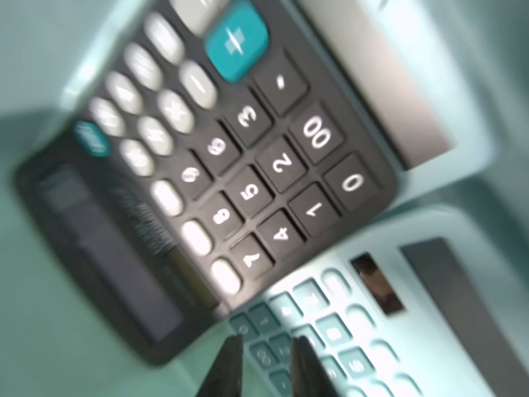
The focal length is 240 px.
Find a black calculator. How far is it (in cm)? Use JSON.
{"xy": [221, 114], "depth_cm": 10.0}
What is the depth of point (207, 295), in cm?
12.4
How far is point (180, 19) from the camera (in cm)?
9.4
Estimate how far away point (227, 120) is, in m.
0.10
